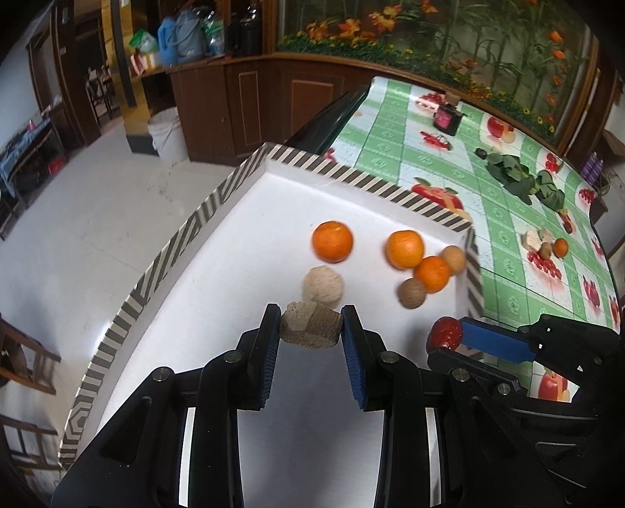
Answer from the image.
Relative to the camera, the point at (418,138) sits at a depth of 36.6cm.
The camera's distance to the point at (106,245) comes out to 108.1cm.
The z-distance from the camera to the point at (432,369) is 11.3cm.
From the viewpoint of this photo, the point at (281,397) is 13.1cm away.
